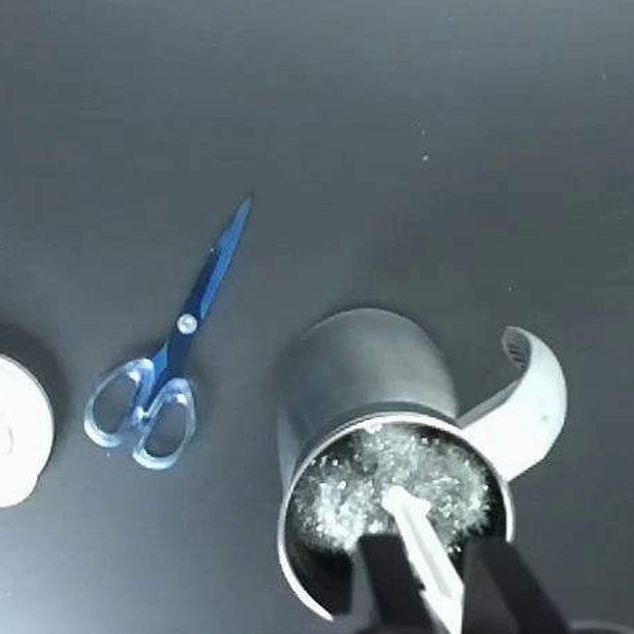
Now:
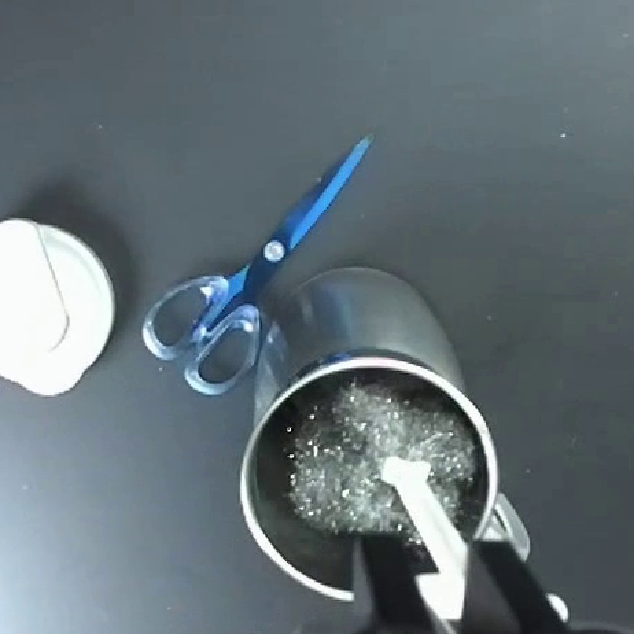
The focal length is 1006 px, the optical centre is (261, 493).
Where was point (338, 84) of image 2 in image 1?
[209, 158]
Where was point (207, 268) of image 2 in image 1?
[130, 353]
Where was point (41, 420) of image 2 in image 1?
[9, 528]
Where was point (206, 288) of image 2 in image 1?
[133, 373]
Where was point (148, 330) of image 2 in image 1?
[89, 423]
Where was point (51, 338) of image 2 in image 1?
[0, 452]
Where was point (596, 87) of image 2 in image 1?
[447, 107]
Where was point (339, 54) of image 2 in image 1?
[203, 131]
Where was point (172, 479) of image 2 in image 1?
[145, 553]
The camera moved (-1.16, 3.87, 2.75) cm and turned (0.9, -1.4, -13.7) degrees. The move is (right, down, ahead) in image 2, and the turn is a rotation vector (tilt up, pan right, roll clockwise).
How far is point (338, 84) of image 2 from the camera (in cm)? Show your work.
Same point in image 1: (209, 158)
Lens distortion: small
Without the rotation = (209, 158) rotated by (-0.9, 1.4, 13.7) degrees = (312, 175)
Disparity in y = 175 - 84 = 91 px
Pixels from centre = 175 - 493 = -318 px
Depth = (focal length · move down - pixels from centre · move ahead) / disparity = (1006 · 3.87 - (-318) · 2.75) / 91 = (3893.22 - (-874.5)) / 91 = 4767.72 / 91 = 52.4 cm
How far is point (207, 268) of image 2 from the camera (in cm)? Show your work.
Same point in image 1: (130, 353)
Lens distortion: small
Without the rotation = (130, 353) rotated by (-0.9, 1.4, 13.7) degrees = (190, 345)
Disparity in y = 345 - 268 = 77 px
Pixels from centre = 345 - 493 = -148 px
Depth = (focal length · move down - pixels from centre · move ahead) / disparity = (1006 · 3.87 - (-148) · 2.75) / 77 = (3893.22 - (-407)) / 77 = 4300.22 / 77 = 55.8 cm
